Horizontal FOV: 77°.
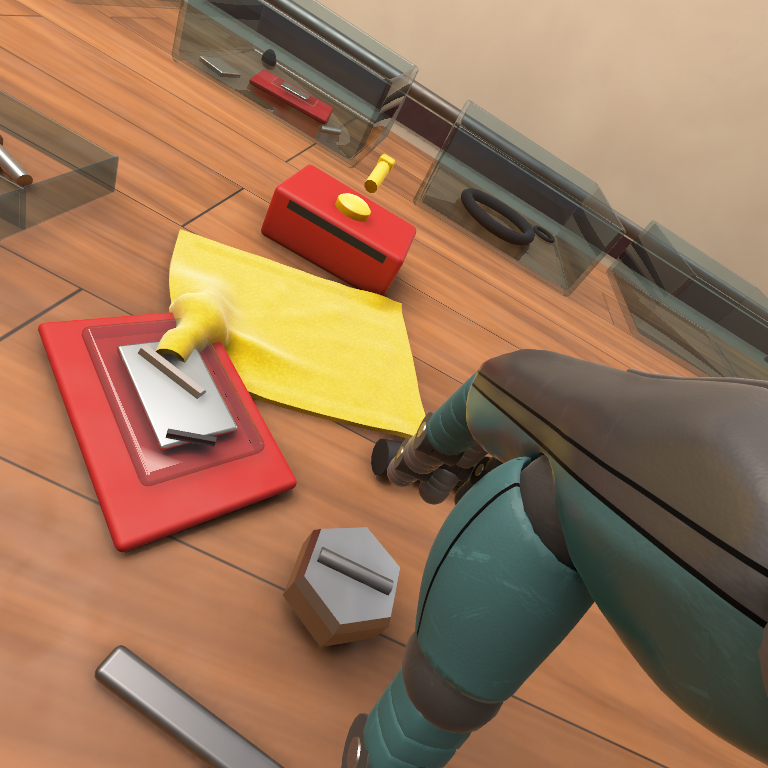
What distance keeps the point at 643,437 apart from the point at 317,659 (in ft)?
0.74

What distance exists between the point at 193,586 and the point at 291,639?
0.06m

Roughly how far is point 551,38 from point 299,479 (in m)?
1.24

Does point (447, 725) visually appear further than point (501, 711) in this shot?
No

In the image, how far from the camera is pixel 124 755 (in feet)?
0.60

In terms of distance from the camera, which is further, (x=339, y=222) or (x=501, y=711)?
(x=339, y=222)

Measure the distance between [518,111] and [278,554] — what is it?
1269mm

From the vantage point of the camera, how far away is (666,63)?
3.567ft

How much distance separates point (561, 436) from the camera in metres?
0.08

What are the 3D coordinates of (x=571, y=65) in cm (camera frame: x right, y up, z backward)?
(43.6, 74.0, -112.3)

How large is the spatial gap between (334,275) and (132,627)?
0.36 metres

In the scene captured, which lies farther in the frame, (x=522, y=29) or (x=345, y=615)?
(x=522, y=29)

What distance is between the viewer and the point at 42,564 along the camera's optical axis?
21.3cm

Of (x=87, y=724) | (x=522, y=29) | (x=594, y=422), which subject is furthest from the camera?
(x=522, y=29)

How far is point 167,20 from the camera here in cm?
80.8

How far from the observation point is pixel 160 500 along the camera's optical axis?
0.809ft

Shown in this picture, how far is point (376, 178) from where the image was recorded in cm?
55.0

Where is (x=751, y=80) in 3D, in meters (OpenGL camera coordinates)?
(0.818, 0.675, -1.076)

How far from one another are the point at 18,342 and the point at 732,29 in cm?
142.1

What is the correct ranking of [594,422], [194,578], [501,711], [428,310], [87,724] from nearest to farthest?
[594,422]
[87,724]
[194,578]
[501,711]
[428,310]

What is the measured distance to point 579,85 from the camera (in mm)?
1142

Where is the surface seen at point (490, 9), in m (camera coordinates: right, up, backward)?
(0.241, 0.847, -1.093)

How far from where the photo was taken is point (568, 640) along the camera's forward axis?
0.32m
